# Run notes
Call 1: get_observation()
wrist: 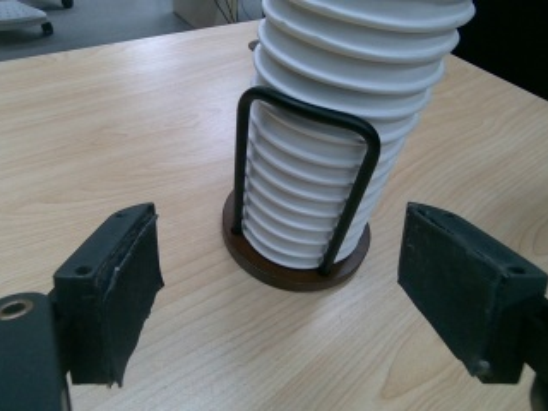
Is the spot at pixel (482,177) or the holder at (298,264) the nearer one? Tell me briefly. That's the holder at (298,264).
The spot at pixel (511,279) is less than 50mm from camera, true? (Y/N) N.
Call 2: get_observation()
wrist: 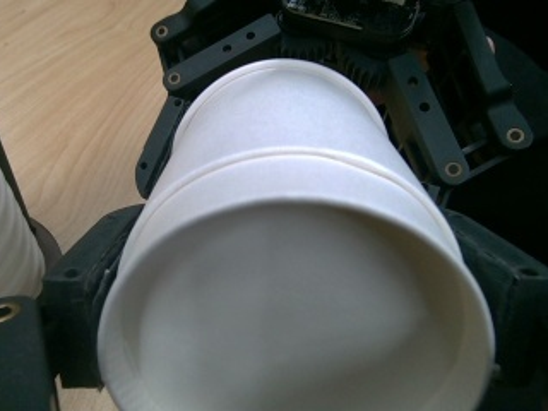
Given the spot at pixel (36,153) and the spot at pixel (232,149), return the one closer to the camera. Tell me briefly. The spot at pixel (232,149) is nearer.
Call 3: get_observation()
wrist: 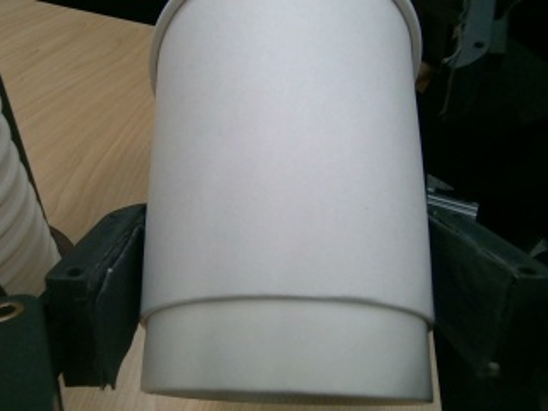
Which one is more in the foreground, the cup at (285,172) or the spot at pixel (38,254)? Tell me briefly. I'd say the cup at (285,172).
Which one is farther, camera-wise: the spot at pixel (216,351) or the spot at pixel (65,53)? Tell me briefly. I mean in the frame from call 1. Looks like the spot at pixel (65,53).
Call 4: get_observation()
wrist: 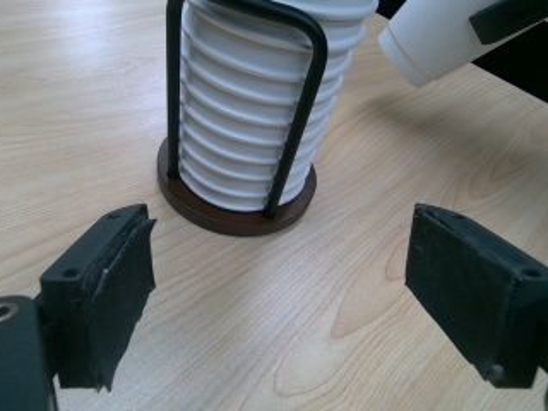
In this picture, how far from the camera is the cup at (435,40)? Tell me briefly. Around 284mm.
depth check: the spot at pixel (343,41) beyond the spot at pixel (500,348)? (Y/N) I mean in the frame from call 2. Y.
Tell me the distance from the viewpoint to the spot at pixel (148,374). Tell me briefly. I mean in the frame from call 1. I'd estimate 195mm.
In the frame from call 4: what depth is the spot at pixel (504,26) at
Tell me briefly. Somewhere near 256mm.
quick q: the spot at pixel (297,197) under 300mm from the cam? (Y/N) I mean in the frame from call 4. Y.
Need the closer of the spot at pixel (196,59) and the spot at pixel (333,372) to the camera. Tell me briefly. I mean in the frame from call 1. The spot at pixel (333,372) sits closer.
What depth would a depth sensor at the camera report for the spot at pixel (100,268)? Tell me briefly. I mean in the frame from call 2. That's 71mm.
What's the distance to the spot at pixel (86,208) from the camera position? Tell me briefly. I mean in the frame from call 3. Estimated at 247mm.
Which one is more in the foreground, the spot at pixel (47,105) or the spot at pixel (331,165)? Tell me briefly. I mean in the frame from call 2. The spot at pixel (331,165), I think.
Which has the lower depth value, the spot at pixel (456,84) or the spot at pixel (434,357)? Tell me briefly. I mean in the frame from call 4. The spot at pixel (434,357), by the look of it.
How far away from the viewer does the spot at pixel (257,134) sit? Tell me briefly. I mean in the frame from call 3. About 61mm from the camera.
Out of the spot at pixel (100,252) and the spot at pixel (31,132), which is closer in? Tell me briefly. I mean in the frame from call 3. That would be the spot at pixel (100,252).
